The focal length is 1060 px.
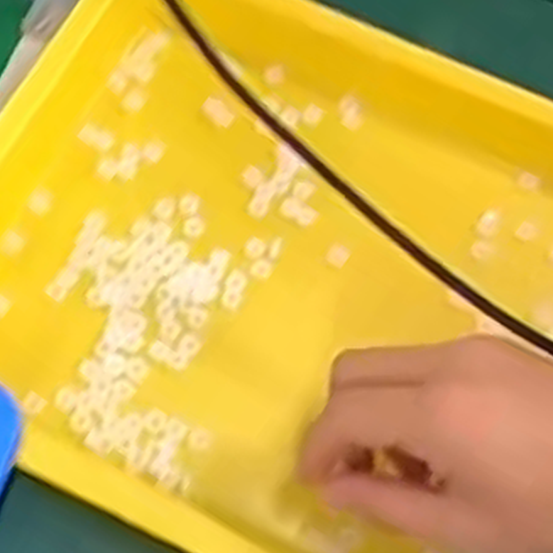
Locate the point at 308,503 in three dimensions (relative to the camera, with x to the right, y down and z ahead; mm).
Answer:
(13, 94, 447)

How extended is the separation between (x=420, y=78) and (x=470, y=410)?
8.12 inches

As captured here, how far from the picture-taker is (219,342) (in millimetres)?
468

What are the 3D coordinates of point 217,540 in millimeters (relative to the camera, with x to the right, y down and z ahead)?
(-23, 100, 407)

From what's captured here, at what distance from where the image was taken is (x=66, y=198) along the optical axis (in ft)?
1.612

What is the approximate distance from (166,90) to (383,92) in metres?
0.106

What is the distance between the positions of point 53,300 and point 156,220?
61mm

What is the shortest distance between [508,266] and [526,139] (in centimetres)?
6.2

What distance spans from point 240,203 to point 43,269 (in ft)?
0.318

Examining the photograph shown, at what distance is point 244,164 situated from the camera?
50.7 centimetres

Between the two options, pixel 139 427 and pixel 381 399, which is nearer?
pixel 381 399

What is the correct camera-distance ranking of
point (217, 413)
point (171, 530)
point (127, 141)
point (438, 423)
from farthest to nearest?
point (127, 141) → point (217, 413) → point (171, 530) → point (438, 423)

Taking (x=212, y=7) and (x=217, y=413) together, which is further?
(x=212, y=7)

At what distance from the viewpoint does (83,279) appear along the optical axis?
473 mm

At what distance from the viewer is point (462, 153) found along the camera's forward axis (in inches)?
20.45

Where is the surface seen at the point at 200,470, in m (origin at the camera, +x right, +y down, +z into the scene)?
(-0.032, 0.081, 0.444)

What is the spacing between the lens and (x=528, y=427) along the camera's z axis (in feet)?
1.190

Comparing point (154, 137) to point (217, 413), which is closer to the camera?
point (217, 413)

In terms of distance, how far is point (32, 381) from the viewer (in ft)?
1.465

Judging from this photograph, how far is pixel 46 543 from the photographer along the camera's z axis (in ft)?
1.737

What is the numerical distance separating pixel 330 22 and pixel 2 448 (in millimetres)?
261

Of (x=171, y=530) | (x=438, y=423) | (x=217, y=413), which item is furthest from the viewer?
(x=217, y=413)

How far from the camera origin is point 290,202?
19.75 inches
